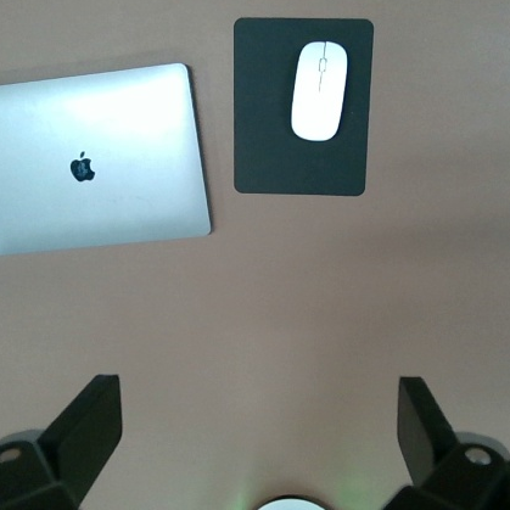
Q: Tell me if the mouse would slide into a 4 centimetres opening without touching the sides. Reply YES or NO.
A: NO.
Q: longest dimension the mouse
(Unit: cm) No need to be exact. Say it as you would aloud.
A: Eleven centimetres.
